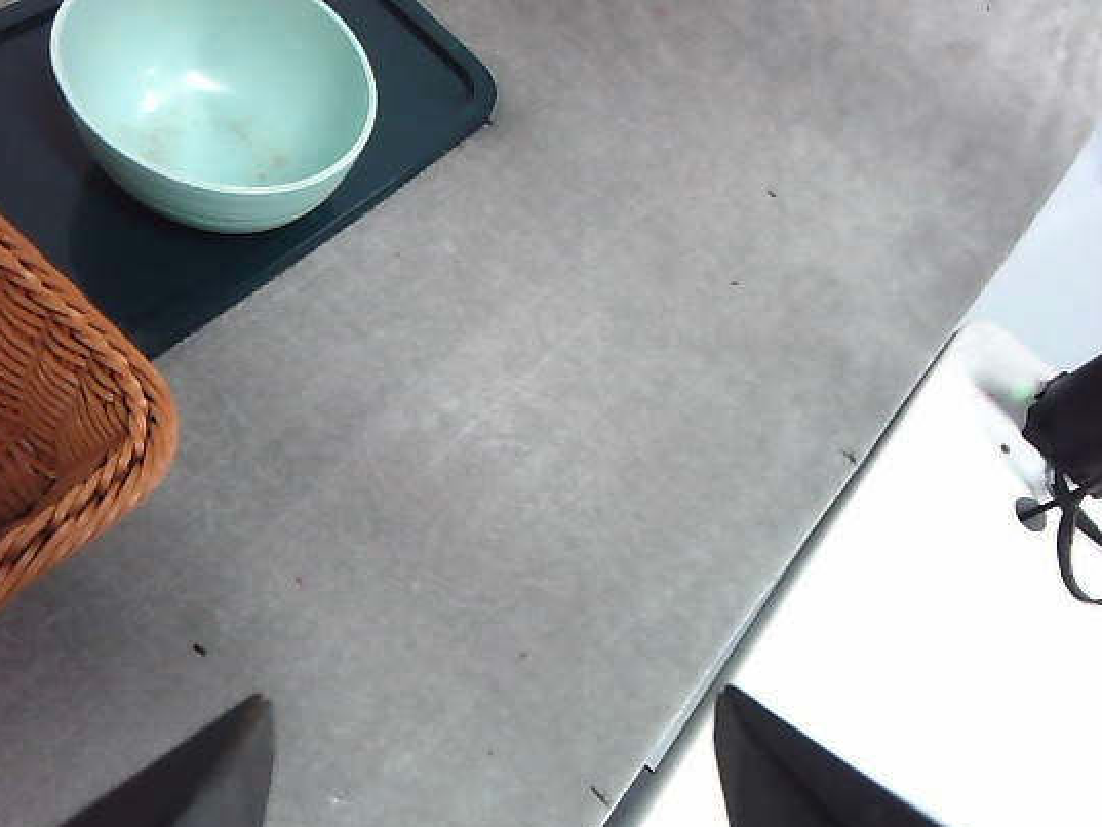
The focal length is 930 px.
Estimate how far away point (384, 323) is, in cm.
40.9
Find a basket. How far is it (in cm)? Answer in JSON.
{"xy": [33, 421], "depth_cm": 32.6}
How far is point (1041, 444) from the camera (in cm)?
49.1
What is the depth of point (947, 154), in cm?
58.8
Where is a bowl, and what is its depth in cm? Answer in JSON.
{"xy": [228, 111], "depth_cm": 41.8}
